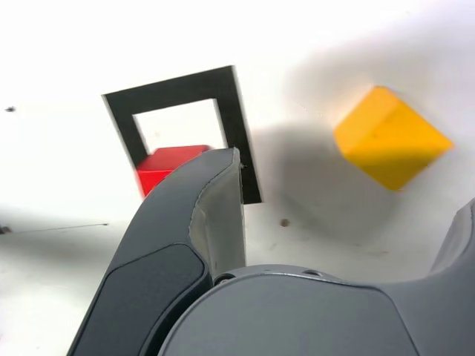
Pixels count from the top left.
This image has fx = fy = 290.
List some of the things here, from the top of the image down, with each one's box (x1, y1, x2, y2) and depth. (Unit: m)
black square frame: [103, 66, 261, 204], 0.192 m
yellow cube: [334, 87, 453, 190], 0.154 m
red cube: [137, 145, 210, 197], 0.193 m

